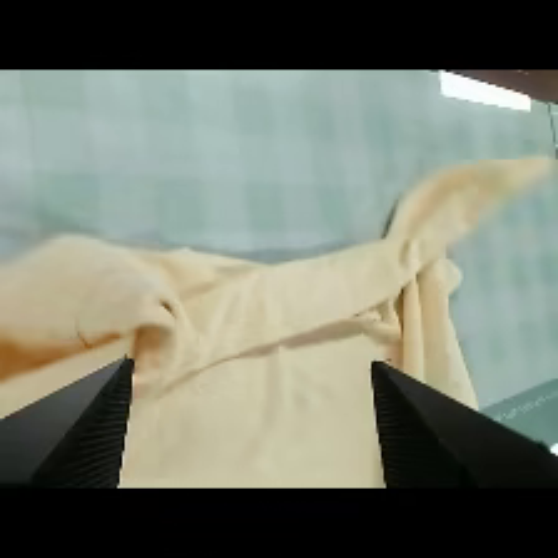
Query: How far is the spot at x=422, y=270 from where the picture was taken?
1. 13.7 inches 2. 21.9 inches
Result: 2. 21.9 inches
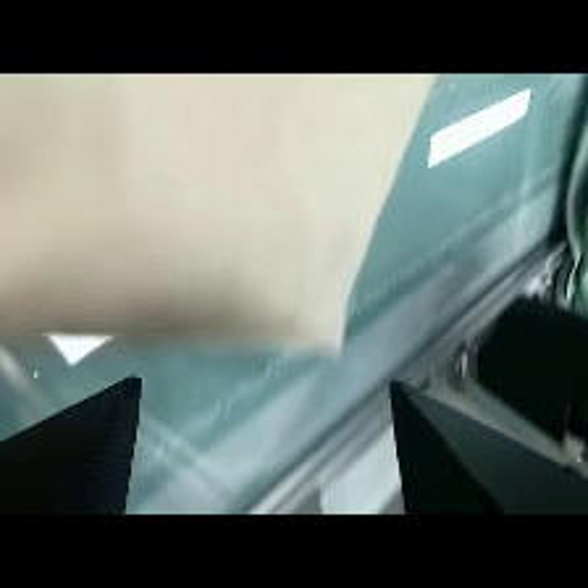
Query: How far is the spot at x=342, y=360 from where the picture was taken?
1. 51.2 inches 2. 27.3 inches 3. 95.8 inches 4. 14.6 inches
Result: 4. 14.6 inches
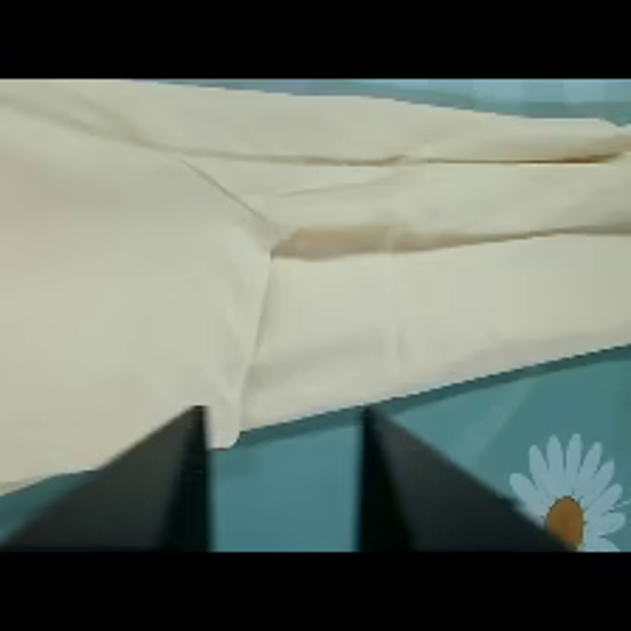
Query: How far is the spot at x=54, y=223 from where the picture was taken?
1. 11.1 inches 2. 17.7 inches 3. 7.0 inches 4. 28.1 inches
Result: 1. 11.1 inches
